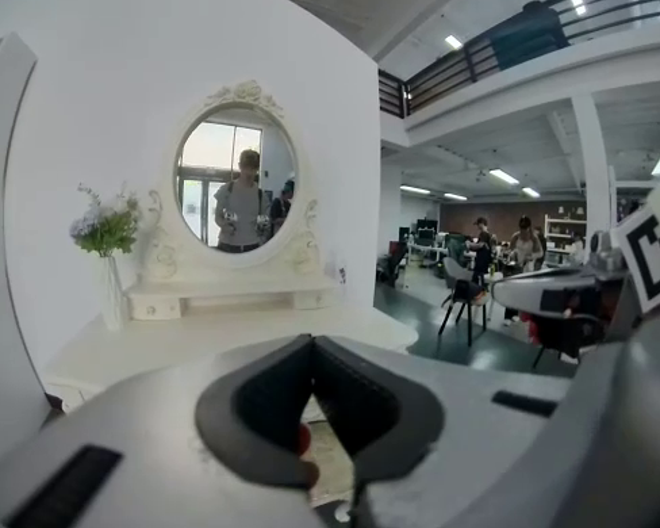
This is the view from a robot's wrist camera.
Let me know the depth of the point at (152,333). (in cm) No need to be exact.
45 centimeters

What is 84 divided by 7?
12

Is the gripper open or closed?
Closed, with the tips touching

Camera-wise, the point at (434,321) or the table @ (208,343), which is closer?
the table @ (208,343)

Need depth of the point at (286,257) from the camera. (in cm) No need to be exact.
79 centimeters

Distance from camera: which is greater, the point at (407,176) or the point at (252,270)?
the point at (407,176)

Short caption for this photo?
Gripper facing a white vanity with an oval mirror

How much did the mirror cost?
I can't tell the mirror's price from a photo.

